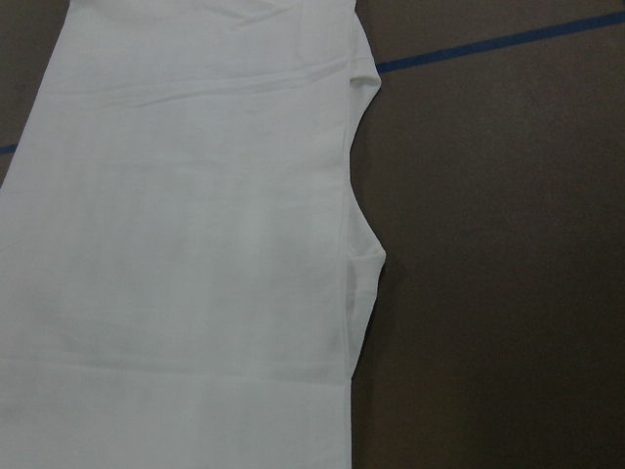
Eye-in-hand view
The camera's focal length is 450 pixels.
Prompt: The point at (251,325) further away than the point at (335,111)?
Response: No

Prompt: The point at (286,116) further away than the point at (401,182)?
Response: Yes

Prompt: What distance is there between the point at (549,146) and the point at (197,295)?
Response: 0.247 metres

